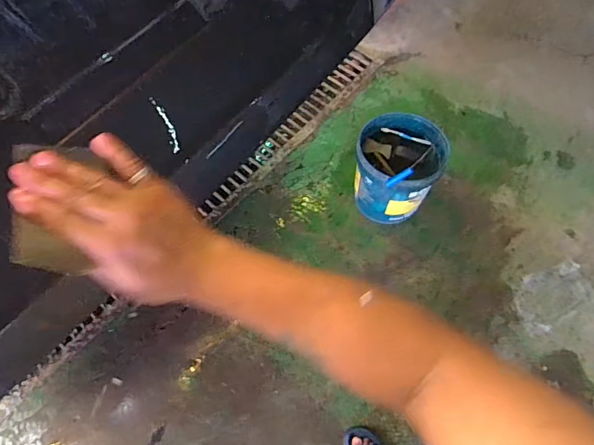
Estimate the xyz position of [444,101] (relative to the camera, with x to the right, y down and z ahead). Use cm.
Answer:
(71.1, -58.7, 209.9)

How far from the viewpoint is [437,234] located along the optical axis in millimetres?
1637

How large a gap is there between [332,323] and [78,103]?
0.301 meters

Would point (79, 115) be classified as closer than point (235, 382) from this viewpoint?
Yes

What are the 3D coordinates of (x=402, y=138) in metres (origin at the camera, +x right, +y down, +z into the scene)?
(0.388, -0.310, 1.589)

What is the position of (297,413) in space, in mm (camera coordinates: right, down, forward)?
(1, 656, 1464)

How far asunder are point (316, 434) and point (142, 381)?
2.029 feet

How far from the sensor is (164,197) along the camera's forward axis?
1.235 ft

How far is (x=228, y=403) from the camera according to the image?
4.664 ft

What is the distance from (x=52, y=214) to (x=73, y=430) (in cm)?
135.4

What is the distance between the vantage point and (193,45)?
0.428 meters

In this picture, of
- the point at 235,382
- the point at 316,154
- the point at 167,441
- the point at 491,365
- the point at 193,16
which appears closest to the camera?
the point at 491,365

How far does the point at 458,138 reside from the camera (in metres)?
1.990

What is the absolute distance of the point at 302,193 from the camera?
1807 millimetres

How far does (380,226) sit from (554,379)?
0.764 m

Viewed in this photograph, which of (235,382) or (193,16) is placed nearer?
(193,16)

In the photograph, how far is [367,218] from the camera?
5.586 ft

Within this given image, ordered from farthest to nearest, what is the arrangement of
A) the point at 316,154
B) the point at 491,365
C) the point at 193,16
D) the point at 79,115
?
the point at 316,154 > the point at 193,16 > the point at 79,115 > the point at 491,365

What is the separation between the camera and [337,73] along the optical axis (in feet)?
7.346

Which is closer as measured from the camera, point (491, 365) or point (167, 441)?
point (491, 365)

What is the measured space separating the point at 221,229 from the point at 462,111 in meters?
1.260

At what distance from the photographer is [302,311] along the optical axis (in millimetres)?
385

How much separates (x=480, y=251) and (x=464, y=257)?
0.068m
